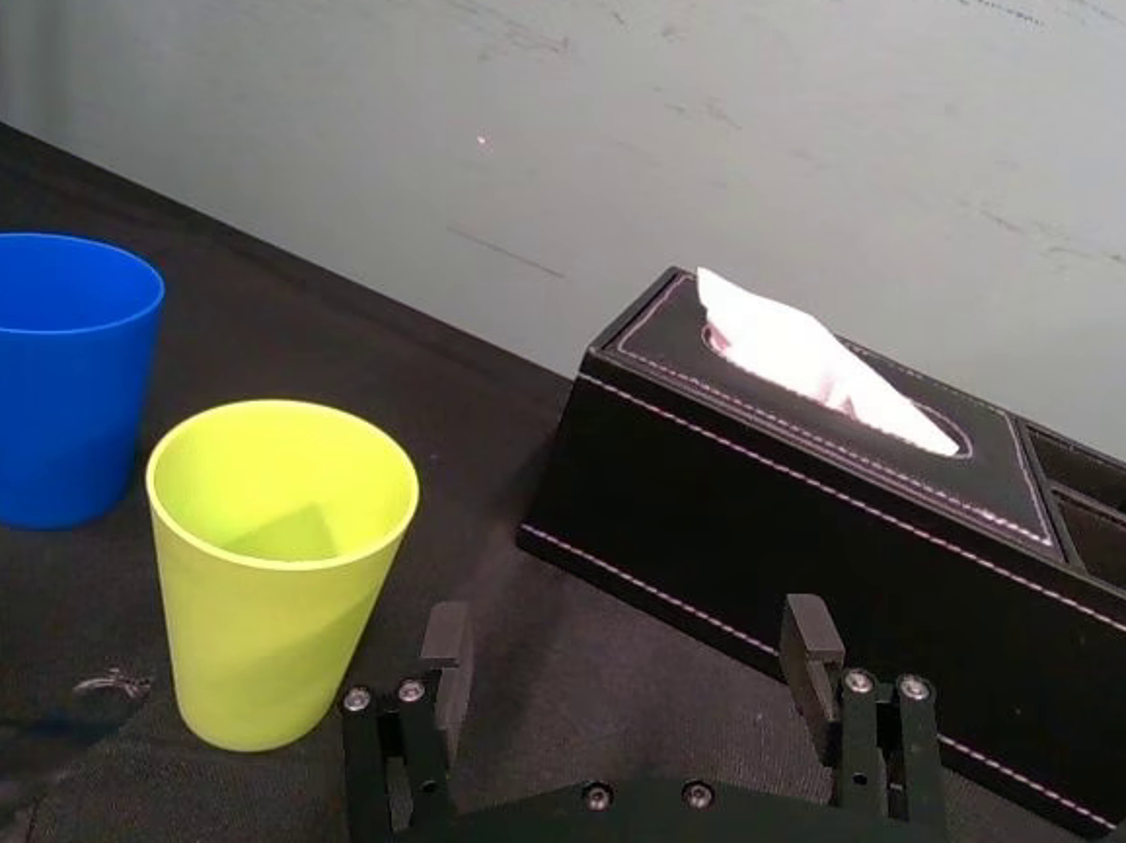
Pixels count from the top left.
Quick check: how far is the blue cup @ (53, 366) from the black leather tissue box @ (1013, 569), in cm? ~29.6 centimeters.
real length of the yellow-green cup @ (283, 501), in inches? ~3.6 inches.
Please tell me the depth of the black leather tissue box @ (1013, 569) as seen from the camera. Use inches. ~9.7 inches.
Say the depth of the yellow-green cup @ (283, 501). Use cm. ~22.1 centimeters.
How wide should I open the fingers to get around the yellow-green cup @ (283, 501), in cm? ~5.4 centimeters.
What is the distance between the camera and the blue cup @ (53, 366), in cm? ~21.3 centimeters.
